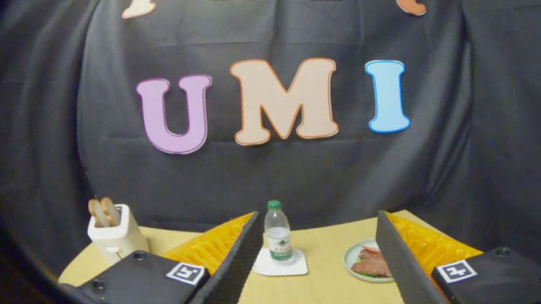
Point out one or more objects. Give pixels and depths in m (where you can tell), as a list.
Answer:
- water bottle (277, 230)
- white coaster (276, 269): 0.540 m
- white toaster (111, 232)

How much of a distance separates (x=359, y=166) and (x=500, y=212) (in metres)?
0.71

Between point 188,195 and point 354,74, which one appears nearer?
point 354,74

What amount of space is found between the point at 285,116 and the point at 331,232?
471mm

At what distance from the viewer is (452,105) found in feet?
2.44

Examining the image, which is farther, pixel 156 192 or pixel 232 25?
pixel 156 192

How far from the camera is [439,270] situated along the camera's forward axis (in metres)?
0.06

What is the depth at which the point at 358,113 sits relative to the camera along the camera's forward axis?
2.546 feet

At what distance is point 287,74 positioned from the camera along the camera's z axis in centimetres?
75.3

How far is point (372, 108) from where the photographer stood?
77.3 centimetres

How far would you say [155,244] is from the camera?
64.8 cm

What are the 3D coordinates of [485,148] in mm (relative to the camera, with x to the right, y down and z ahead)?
(905, 18, 682)

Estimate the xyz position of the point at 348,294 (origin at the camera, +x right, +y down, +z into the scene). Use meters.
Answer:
(0.146, 0.380, 0.413)

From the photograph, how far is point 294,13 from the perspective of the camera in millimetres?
720

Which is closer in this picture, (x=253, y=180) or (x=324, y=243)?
(x=324, y=243)

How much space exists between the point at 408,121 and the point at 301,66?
1.574ft

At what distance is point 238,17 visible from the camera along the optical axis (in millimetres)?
719

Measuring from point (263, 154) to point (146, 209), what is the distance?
22.13 inches
